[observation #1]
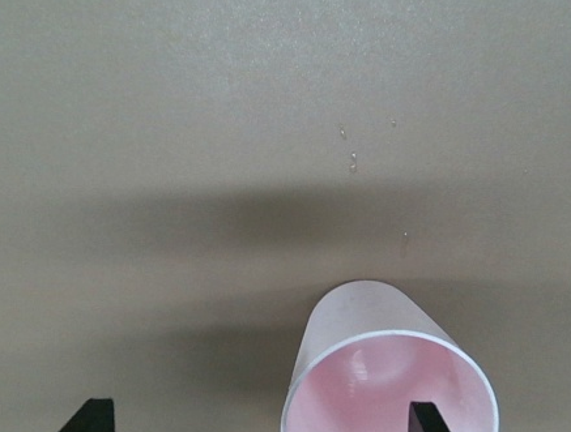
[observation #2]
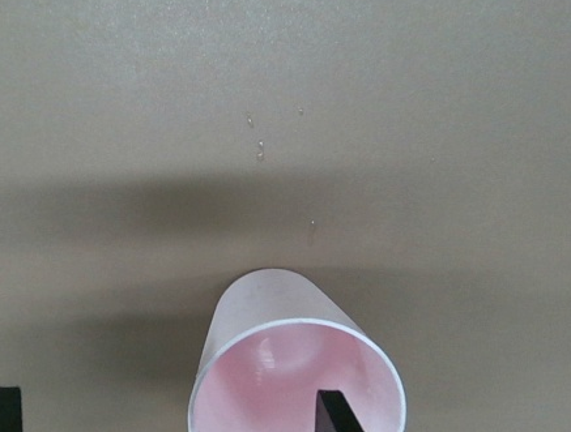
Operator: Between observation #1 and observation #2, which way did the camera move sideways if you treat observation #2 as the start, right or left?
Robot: Left.
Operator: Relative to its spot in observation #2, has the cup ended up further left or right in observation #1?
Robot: Right.
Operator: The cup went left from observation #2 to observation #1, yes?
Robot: No.
